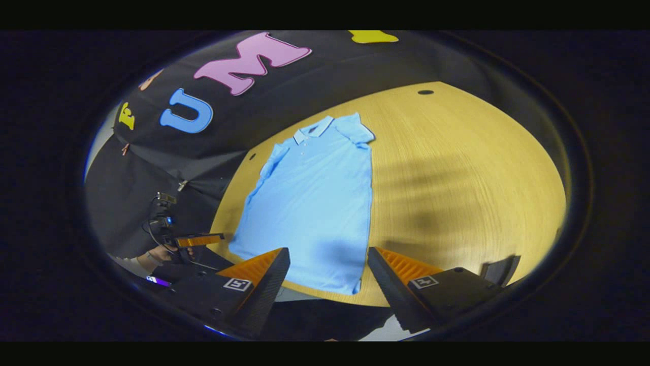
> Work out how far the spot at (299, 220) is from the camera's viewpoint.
approx. 34.5 cm
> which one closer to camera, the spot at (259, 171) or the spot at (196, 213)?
the spot at (259, 171)
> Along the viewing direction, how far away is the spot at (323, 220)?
approx. 31.3 cm
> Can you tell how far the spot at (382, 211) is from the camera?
approx. 25.8 cm
